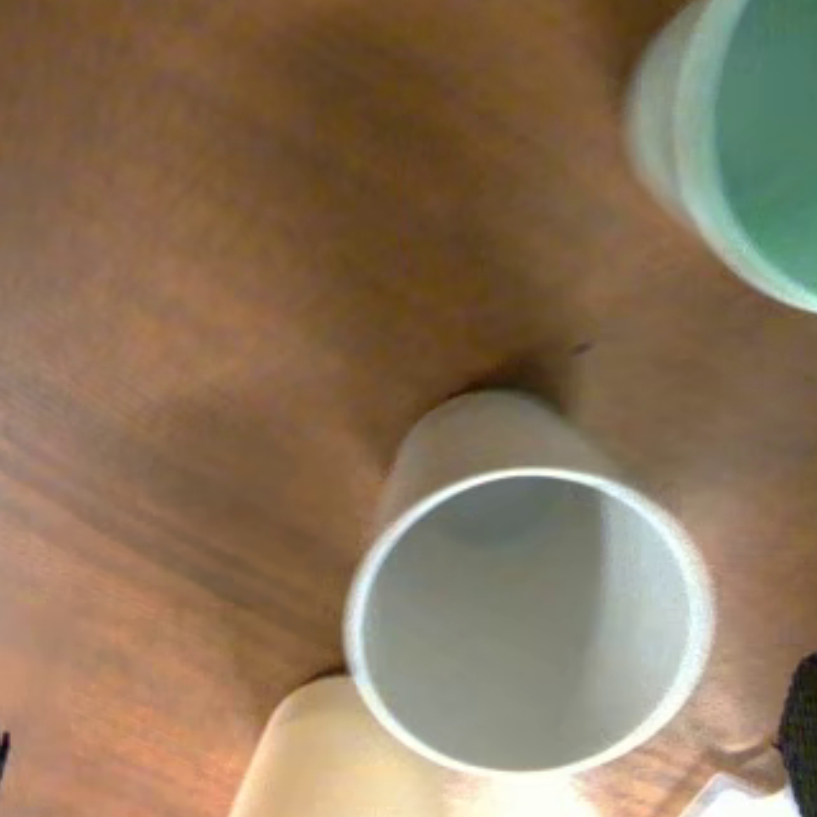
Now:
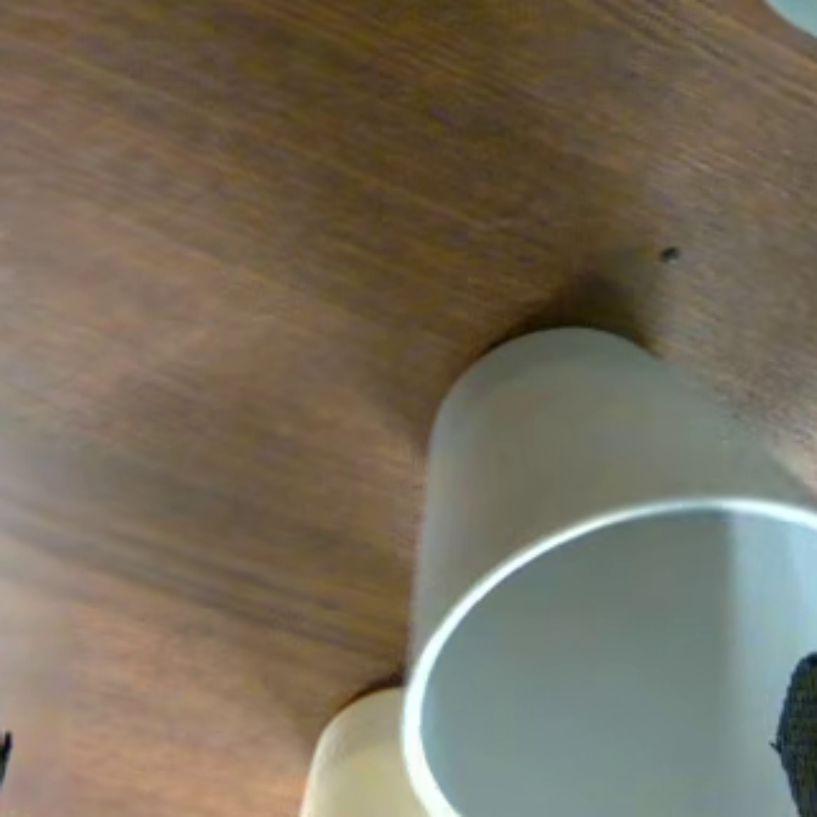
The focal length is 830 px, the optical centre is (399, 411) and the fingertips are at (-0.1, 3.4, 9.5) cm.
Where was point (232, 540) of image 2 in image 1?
[230, 531]
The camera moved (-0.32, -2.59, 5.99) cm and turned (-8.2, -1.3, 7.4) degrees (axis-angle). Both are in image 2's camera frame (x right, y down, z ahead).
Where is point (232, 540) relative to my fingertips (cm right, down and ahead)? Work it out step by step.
In image 1: (230, 531)
Lens distortion: small
With the camera's turn undone = (230, 531) rotated by (8.2, 1.3, -7.4) degrees = (260, 431)
Shift in y = 431 − 540 = -109 px
Pixels from centre = 431 − 411 = 20 px
Depth = (focal length × move down − pixels from centre × move ahead) ÷ shift = (830 × (-2.59) − 20 × 5.99) ÷ (-109) = (-2149.7 − 119.8) ÷ (-109) = -2269.5 ÷ (-109) = 20.8 cm
Right of the camera = (x − centre x) × depth ÷ focal length = (232 − 399) × 20.8 ÷ 830 = -4.2 cm
Down from the camera = (y − centre y) × depth ÷ focal length = (540 − 411) × 20.8 ÷ 830 = 3.2 cm
Offset = (right, down, depth) − fingertips = (-4.2, 3.2, 20.8) − (-0.1, 3.4, 9.5) = (-4.1, -0.2, 11.3) cm
Would the fingertips close on that exact spot? no
